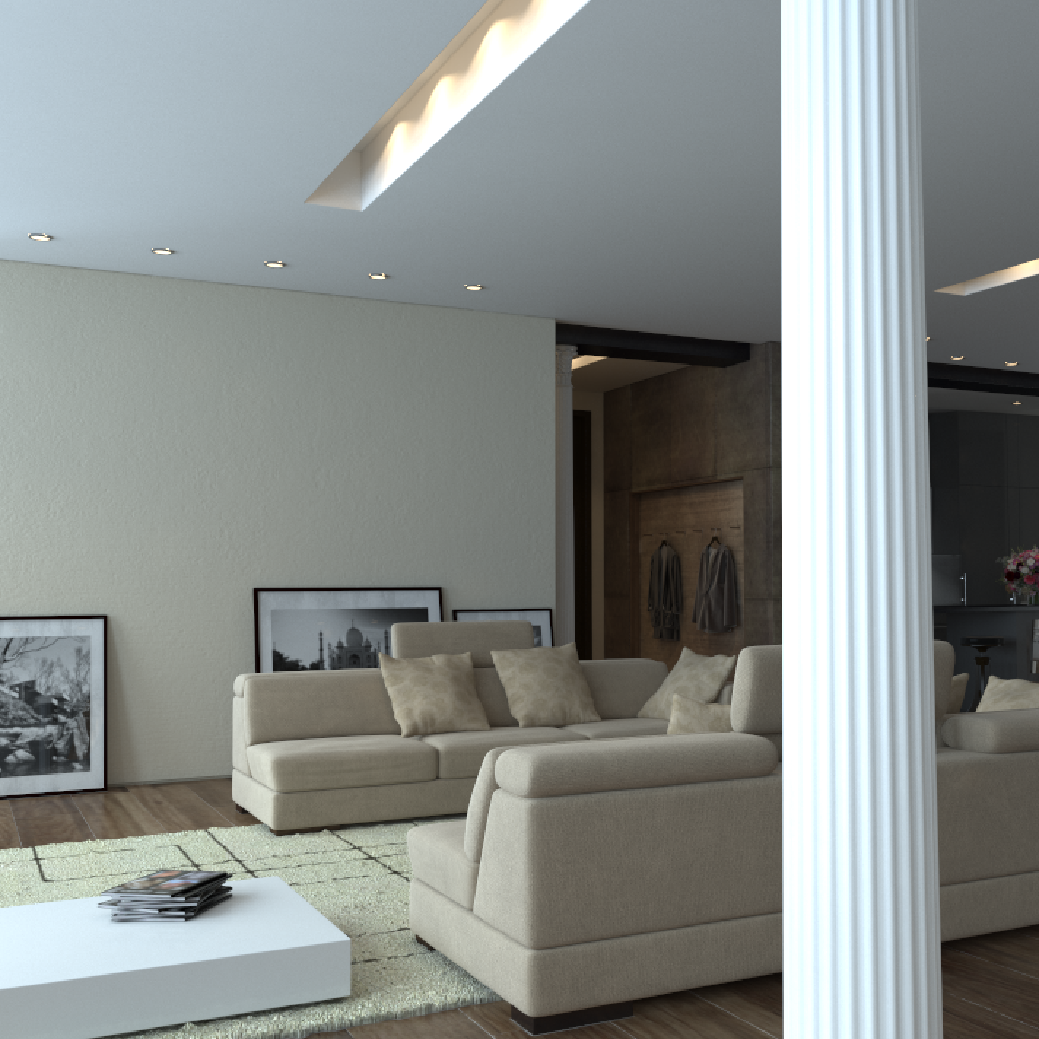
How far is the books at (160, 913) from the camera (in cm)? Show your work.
Edge pixels: (112, 915), (198, 913)
Real size ≈ 25.3 cm
Apparent size = √((198 − 112)² + (915 − 913)²) = 86 px
Focal length ≈ 1290 px
Distance = focal length × real size ÷ apparent size = 1290 × 25.3 ÷ 86 = 379.5 cm
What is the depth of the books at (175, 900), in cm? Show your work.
Edge pixels: (103, 906), (231, 888)
Real size ≈ 38.1 cm
Apparent size = √((231 − 103)² + (906 − 888)²) = 129 px
Distance = focal length × real size ÷ apparent size = 1290 × 38.1 ÷ 129 = 381.0 cm
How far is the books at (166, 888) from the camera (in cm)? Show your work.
Edge pixels: (101, 898), (231, 875)
Real size ≈ 39.1 cm
Apparent size = √((231 − 101)² + (898 − 875)²) = 132 px
Distance = focal length × real size ÷ apparent size = 1290 × 39.1 ÷ 132 = 382.1 cm
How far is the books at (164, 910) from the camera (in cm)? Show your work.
Edge pixels: (112, 913), (231, 897)
Real size ≈ 35.7 cm
Apparent size = √((231 − 112)² + (913 − 897)²) = 120 px
Distance = focal length × real size ÷ apparent size = 1290 × 35.7 ÷ 120 = 383.8 cm
